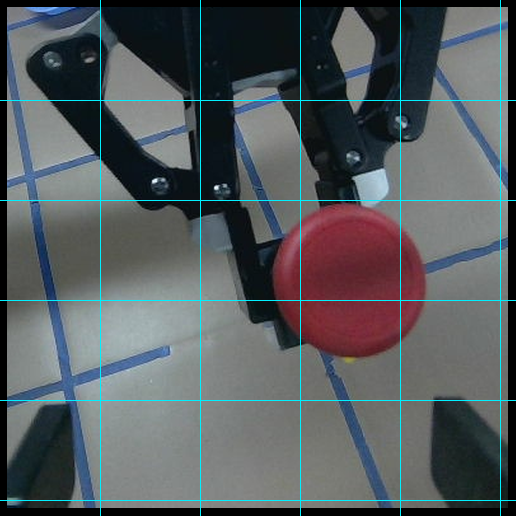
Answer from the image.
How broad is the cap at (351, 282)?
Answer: A grasp on the cap at (351, 282) requires a jaw opening of about 4 cm.
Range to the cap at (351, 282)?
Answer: In camera coordinates, the cap at (351, 282) has a depth of 16 cm.
